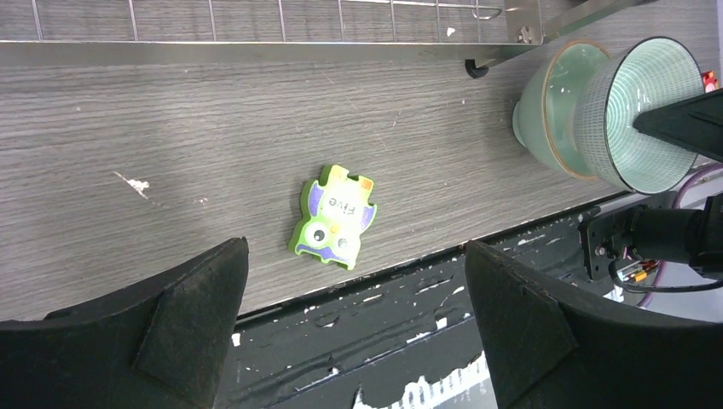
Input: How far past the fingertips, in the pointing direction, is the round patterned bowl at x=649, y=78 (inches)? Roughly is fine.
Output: 7
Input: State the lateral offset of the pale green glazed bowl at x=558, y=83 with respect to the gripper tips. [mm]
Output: 164 to the right
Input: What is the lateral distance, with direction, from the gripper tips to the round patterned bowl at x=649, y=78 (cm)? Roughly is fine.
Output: 23 to the right
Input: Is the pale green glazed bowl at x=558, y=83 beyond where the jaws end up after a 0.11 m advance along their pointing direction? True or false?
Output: true
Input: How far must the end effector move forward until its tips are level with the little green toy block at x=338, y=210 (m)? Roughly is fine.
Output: 0.09
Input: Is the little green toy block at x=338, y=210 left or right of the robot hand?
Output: left
